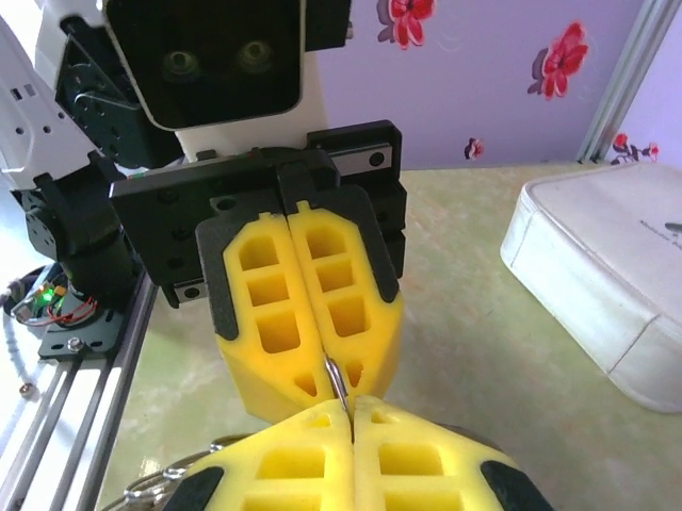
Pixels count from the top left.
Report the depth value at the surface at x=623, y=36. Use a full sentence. From the viewpoint of this photo, the surface at x=623, y=36 is 66.4 centimetres away.
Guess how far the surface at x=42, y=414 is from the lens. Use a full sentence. Looking through the camera, the surface at x=42, y=414 is about 34.8 centimetres away.
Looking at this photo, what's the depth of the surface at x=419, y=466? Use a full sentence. From where the picture was taken, the surface at x=419, y=466 is about 7.2 centimetres away.
